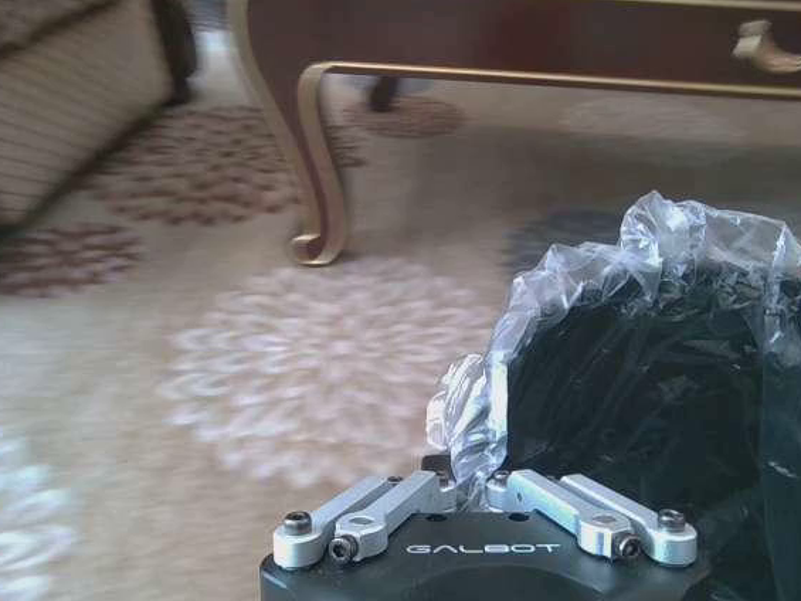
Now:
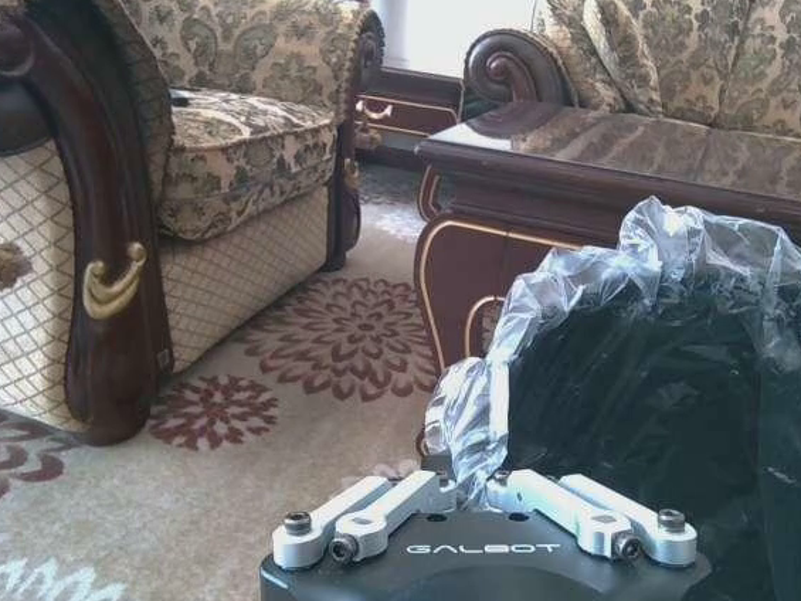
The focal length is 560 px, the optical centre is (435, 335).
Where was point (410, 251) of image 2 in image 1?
hidden
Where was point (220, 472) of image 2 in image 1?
[83, 313]
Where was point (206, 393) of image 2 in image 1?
[51, 243]
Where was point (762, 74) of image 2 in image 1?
out of view
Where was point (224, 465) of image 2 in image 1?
[87, 306]
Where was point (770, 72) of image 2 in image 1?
out of view
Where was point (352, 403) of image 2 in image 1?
[222, 227]
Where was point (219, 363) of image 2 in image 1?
[63, 213]
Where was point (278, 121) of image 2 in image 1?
out of view
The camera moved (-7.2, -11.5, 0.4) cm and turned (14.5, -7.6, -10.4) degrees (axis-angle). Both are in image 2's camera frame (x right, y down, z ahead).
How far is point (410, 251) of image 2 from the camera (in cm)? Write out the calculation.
In image 1: hidden, so can't triangulate
Depth by eye ≈ 179.1 cm
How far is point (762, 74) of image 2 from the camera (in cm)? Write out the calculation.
In image 1: out of view, so can't triangulate
Depth by eye ≈ 202.7 cm
